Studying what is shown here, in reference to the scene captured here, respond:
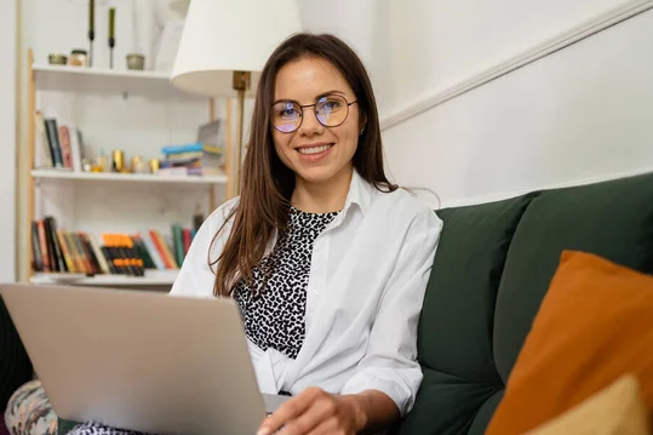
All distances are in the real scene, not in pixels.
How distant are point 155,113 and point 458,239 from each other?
2651 mm

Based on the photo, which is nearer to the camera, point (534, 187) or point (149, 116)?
point (534, 187)

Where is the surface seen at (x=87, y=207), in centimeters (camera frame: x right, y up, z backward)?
(-115, 5, -351)

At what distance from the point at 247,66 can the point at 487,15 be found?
2.44 ft

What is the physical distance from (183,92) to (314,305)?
2502 mm

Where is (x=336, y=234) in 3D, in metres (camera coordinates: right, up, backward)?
(0.02, -0.03, -1.44)

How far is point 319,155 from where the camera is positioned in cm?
149

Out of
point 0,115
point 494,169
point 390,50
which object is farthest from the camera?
point 0,115

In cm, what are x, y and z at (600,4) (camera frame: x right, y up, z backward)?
(48, 37, -129)

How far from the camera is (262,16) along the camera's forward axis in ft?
7.06

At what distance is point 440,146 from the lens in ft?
6.17

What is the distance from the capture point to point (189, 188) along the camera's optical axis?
364 cm

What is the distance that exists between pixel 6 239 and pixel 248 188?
2.23 meters

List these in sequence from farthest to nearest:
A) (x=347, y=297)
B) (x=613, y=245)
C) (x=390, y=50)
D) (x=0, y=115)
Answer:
(x=0, y=115), (x=390, y=50), (x=347, y=297), (x=613, y=245)

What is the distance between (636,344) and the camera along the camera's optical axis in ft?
1.98

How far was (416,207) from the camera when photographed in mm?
1419

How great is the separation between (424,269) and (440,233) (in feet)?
0.28

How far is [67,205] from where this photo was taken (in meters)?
3.47

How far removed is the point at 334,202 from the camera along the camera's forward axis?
1533 mm

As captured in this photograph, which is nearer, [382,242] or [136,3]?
[382,242]

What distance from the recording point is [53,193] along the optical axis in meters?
3.44

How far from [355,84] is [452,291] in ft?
1.74

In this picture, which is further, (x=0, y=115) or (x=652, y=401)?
(x=0, y=115)
